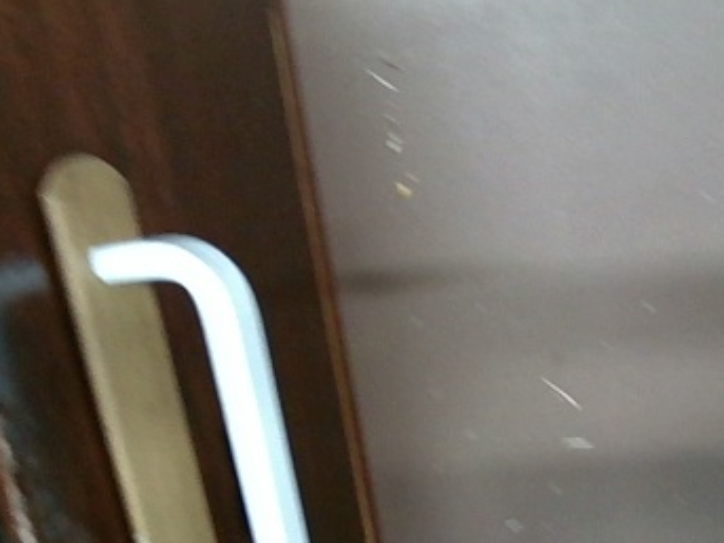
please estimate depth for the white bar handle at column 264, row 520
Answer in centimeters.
19.5
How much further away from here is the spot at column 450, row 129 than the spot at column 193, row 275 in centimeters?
13.5
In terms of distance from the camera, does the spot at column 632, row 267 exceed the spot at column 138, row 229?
Yes.
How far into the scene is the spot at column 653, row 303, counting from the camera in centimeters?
30.9
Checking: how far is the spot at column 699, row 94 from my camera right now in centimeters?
29.1
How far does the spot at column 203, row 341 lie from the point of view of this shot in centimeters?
23.1
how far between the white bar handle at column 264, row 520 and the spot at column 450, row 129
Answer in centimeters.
18.1
